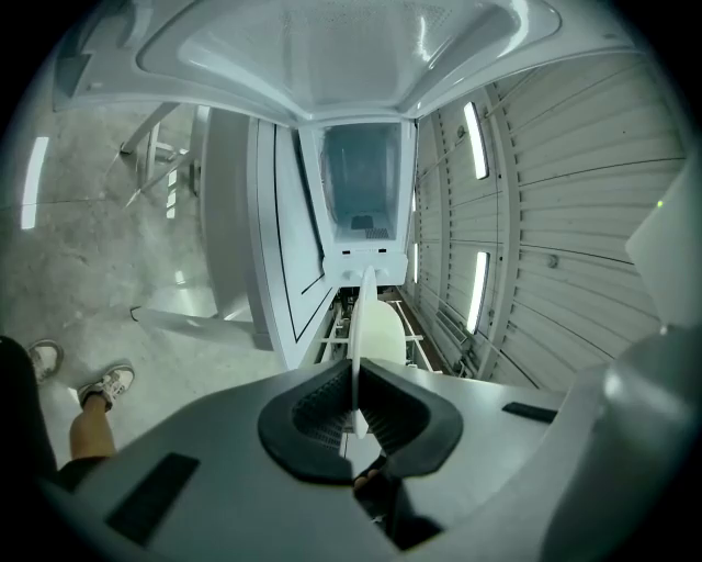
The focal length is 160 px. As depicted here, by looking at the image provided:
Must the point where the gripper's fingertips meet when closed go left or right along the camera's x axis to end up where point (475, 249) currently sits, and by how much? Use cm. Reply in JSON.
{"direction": "right", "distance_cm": 219.8}

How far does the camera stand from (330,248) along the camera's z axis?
46.4 centimetres

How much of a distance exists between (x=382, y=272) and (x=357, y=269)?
7.2cm

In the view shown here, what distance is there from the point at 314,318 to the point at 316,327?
0.099 ft

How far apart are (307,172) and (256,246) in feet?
0.72

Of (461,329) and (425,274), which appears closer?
(461,329)

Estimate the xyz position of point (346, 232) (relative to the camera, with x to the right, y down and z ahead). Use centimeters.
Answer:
(-1.9, -14.4, 49.8)

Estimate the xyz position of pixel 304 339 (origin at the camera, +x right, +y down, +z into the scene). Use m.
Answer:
(-0.106, 0.135, 0.347)

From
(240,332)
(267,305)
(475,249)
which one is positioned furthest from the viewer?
(475,249)

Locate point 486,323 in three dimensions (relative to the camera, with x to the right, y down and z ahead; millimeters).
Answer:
(2229, 740, 2275)

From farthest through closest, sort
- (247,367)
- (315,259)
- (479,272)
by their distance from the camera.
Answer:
(479,272) > (247,367) > (315,259)

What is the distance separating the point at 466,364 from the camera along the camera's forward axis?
2.46 meters

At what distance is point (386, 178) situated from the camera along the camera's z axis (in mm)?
529

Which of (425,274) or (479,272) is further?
(425,274)

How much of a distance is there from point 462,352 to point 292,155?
140.34 inches

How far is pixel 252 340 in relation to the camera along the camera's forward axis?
0.28m

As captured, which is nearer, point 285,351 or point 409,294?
point 285,351

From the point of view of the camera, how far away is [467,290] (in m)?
2.89

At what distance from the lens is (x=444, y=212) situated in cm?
334.1

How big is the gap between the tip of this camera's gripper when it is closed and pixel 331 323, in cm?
420.8

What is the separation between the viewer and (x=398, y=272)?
0.48 m

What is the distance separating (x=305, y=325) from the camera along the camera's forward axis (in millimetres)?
358

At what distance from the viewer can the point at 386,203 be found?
0.58m

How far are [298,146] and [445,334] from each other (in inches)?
155.74

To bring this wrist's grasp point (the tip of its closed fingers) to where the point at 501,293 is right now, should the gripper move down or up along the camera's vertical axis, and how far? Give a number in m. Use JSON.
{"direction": "down", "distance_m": 0.140}

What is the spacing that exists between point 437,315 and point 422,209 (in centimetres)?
307.3

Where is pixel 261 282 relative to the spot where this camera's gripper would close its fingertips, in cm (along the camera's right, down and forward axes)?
(-14.1, -4.8, 11.5)
